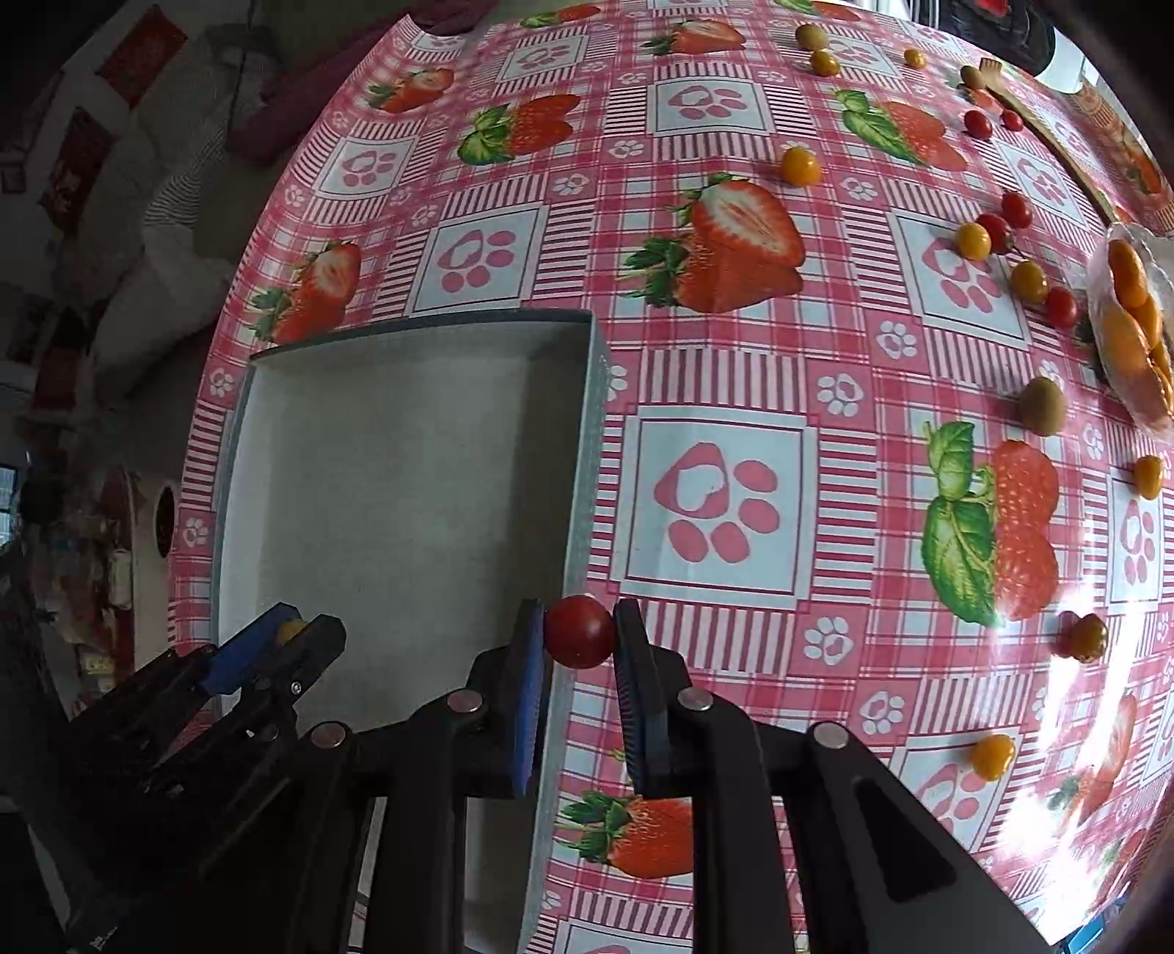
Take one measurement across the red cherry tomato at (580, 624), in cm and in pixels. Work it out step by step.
Physical size ≈ 2.0 cm
Edge pixels: (580, 594), (580, 669)
Size in the image = 669 − 594 = 75 px
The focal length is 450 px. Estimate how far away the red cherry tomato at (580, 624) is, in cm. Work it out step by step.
Depth = focal length × physical size / size in the image = 450 × 2.0 / 75 = 12.0 cm
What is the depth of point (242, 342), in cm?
22.2
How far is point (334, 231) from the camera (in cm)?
25.0
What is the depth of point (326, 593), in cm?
20.6
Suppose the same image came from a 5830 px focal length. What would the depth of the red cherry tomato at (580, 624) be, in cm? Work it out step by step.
Depth = focal length × physical size / size in the image = 5830 × 2.0 / 75 = 155.5 cm
